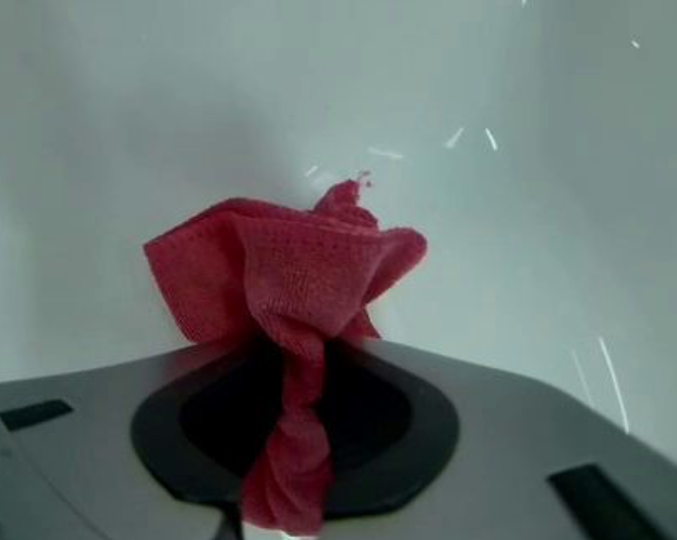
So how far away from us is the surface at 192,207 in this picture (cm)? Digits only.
12.8
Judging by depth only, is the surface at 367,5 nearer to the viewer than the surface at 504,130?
yes
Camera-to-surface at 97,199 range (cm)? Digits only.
11.2
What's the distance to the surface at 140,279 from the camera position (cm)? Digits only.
13.6
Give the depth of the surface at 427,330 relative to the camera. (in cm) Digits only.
18.4
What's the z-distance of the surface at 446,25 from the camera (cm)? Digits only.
11.8
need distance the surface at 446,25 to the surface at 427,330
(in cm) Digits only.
21.8
